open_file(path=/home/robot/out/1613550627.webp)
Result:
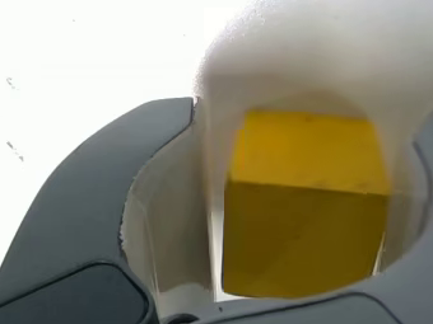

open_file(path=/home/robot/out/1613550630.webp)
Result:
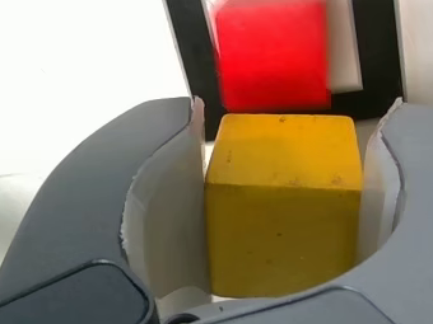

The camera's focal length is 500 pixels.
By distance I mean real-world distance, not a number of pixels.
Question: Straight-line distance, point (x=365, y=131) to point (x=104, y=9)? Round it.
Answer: 13cm

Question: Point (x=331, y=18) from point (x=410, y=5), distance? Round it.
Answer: 3cm

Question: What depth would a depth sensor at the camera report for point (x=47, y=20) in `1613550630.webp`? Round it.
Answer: 24cm

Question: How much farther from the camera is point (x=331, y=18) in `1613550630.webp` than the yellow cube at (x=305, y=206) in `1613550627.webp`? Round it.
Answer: 10cm

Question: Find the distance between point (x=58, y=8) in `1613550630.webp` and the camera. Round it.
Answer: 24cm

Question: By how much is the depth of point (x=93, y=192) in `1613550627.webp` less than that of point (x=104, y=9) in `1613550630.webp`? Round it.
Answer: 14cm

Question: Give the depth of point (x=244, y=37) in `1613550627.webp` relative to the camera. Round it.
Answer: 14cm

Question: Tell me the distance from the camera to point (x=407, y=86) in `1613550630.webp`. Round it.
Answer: 22cm

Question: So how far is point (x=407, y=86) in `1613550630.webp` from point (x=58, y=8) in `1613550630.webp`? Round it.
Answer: 17cm

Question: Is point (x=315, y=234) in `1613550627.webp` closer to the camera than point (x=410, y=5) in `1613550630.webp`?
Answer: Yes

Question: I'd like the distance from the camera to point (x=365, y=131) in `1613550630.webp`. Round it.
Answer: 23cm

